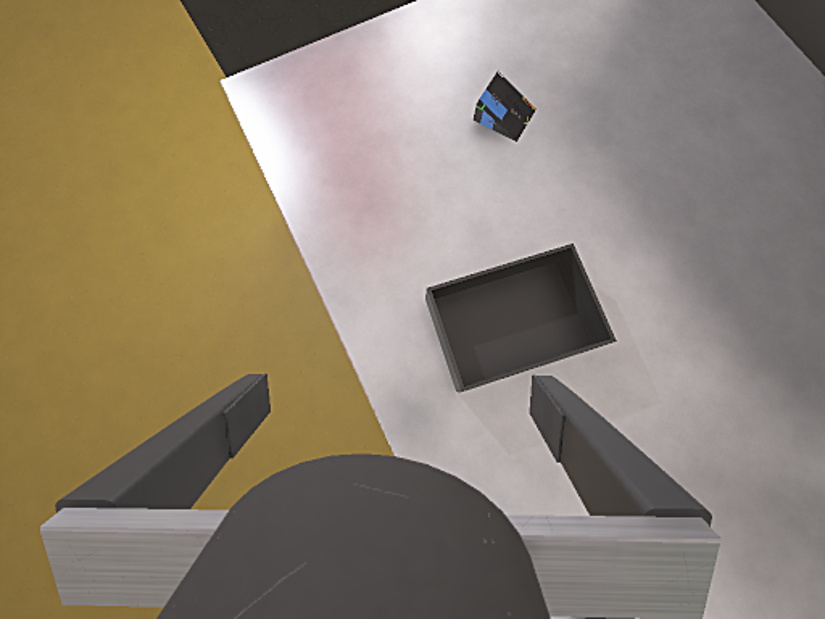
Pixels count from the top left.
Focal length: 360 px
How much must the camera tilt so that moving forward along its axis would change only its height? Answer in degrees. 13°.
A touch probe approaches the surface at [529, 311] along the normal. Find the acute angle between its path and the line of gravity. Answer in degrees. 0°.
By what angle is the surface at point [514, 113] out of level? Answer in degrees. 24°.
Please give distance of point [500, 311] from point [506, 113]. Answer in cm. 28.3 centimeters.
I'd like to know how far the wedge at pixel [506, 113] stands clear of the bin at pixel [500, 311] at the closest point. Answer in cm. 18.0 centimeters.
